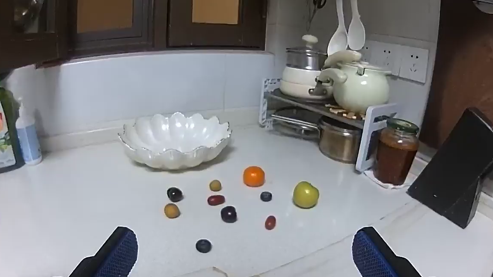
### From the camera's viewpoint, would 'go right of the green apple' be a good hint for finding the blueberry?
no

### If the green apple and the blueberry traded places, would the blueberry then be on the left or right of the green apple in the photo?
right

